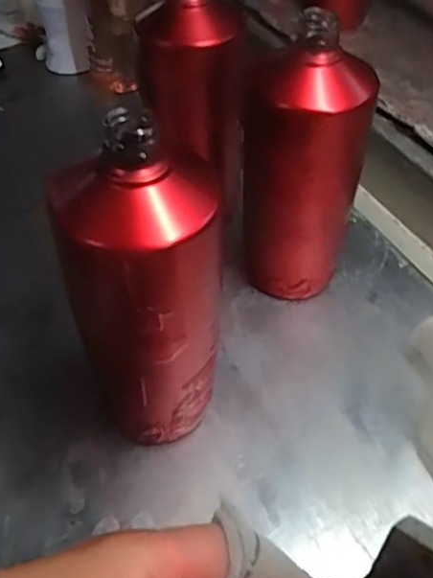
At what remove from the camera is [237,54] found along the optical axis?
1.393 ft

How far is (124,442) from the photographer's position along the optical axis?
388mm

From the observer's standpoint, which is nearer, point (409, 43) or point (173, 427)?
point (173, 427)

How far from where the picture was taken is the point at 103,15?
72.8 centimetres

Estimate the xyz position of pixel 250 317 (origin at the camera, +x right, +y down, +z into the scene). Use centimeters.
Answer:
(2.7, 2.2, 46.2)

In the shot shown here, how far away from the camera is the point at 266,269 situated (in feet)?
1.53

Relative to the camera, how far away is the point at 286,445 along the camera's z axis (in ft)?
1.30

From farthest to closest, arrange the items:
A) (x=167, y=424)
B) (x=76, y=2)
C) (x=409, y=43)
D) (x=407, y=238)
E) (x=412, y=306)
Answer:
(x=409, y=43), (x=76, y=2), (x=407, y=238), (x=412, y=306), (x=167, y=424)

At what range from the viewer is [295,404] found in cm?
41.7

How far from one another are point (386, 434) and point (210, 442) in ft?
0.39

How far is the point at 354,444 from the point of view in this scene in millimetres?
399

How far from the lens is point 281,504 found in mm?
372

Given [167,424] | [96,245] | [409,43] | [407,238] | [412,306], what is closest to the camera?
[96,245]

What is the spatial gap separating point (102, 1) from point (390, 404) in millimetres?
571

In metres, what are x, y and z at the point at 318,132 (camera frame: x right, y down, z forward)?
(0.064, -0.098, 0.357)

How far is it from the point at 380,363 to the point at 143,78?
290 millimetres

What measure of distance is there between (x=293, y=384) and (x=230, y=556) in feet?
0.65

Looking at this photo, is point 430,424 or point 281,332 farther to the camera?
point 281,332

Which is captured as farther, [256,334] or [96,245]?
[256,334]

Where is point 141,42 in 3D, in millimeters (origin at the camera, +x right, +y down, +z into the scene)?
(-55, -179, 412)

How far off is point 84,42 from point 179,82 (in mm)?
343

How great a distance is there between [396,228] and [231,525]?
0.42 m

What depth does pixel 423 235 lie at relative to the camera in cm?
54.4
